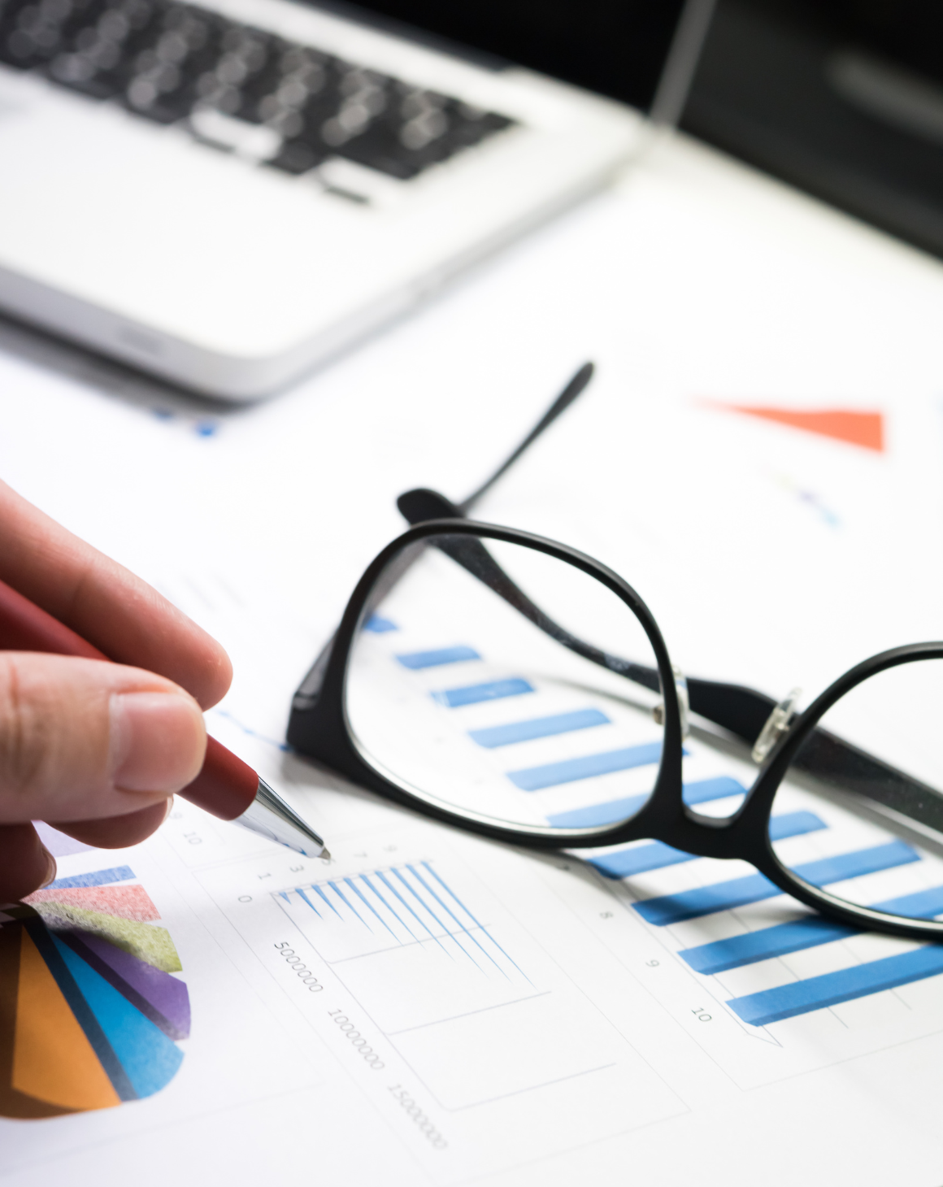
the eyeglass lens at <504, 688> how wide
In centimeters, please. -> 4.9cm
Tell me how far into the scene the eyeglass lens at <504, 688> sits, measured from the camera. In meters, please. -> 0.260m
